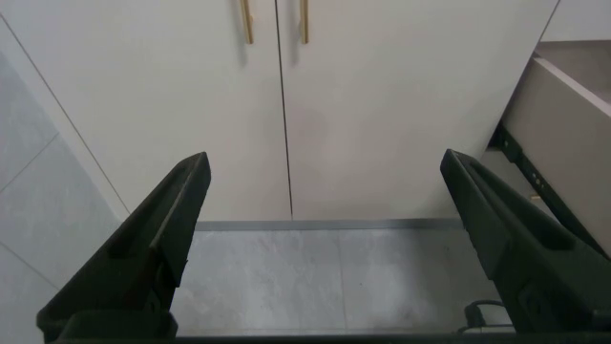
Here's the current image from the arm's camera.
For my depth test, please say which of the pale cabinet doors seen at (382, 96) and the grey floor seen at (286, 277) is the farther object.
The farther one is the grey floor.

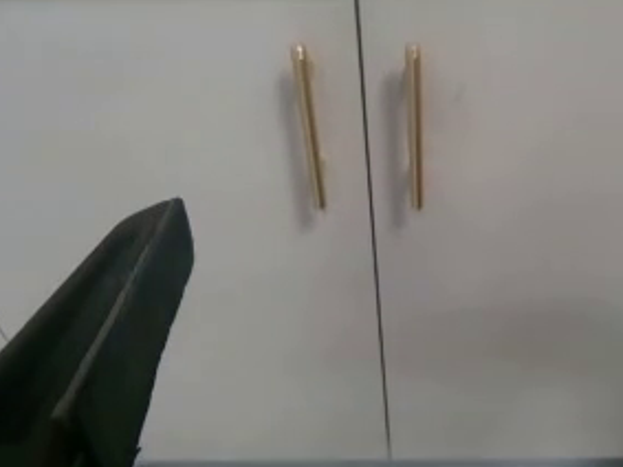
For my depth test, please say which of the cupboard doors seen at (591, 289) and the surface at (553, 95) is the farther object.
The farther one is the cupboard doors seen at (591, 289).

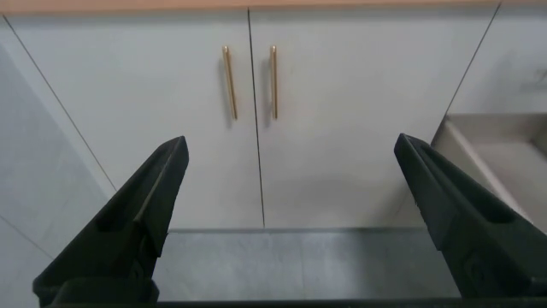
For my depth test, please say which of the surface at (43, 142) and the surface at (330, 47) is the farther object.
The farther one is the surface at (43, 142).

